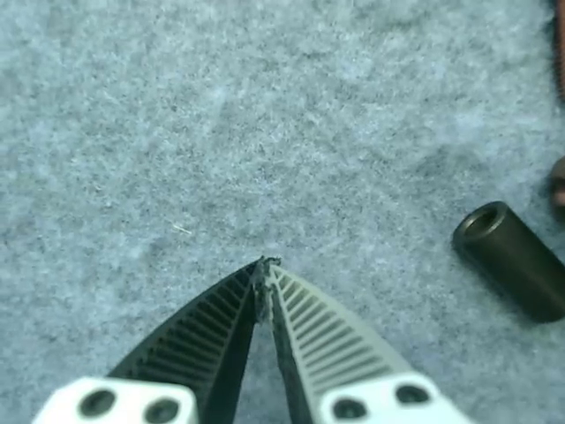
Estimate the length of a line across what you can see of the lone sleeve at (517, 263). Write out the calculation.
Real span ≈ 1.8 cm
Opposite edges: (495, 286), (541, 241)
Span in pixels = sqrt((541 - 495)^2 + (286 - 241)^2) = 64 px
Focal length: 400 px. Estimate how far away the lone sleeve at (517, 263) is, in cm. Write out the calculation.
Distance from the camera = focal length * real span / span in pixels = 400 * 1.8 / 64 = 11.2 cm
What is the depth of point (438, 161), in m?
0.121
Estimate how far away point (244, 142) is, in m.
0.126
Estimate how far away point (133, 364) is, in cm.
8.3
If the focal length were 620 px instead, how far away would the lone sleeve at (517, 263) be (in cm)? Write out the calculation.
Distance from the camera = focal length * real span / span in pixels = 620 * 1.8 / 64 = 17.4 cm
